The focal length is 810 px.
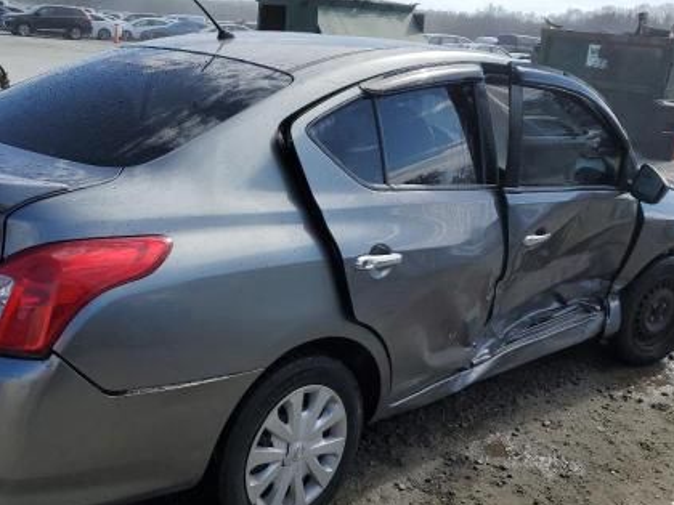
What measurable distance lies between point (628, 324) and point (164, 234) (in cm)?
305

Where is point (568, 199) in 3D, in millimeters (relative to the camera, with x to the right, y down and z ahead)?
(1028, -234, 3706)

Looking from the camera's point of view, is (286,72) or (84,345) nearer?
(84,345)

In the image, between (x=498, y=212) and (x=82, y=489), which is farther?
(x=498, y=212)

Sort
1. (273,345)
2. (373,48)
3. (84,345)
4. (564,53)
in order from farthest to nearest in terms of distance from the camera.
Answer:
(564,53) > (373,48) > (273,345) > (84,345)

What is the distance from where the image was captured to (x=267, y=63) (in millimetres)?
2933

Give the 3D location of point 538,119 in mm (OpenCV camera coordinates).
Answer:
(883, -585, 3671)

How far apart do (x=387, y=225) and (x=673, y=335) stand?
2669 mm

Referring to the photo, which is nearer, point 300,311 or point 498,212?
point 300,311

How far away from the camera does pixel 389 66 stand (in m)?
3.00

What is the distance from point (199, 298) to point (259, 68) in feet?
3.41

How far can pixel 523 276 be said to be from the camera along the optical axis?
3.54 meters

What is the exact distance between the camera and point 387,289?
2.79m

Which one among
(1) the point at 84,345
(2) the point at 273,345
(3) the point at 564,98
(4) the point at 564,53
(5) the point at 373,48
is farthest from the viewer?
(4) the point at 564,53

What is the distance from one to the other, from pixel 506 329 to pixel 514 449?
55 centimetres

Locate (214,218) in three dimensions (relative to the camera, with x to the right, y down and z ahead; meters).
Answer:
(-0.36, -0.10, 2.34)

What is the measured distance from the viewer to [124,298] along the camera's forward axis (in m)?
2.08

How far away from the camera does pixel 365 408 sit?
3.05 meters

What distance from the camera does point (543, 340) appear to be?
3799 mm

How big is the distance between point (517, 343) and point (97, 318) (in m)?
2.15

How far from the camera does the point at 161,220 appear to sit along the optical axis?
223cm

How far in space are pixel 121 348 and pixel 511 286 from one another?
1897mm

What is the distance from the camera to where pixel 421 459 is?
346 centimetres
